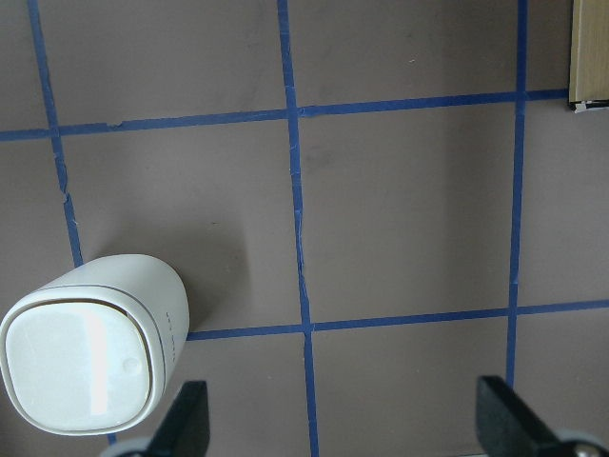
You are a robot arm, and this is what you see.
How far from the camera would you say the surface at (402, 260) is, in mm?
488

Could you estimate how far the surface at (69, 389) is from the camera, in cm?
36.2

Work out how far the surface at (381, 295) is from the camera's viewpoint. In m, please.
0.496

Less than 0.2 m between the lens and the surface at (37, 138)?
Nope

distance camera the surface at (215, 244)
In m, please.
0.477

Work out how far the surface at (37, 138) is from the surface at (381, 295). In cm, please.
39.8

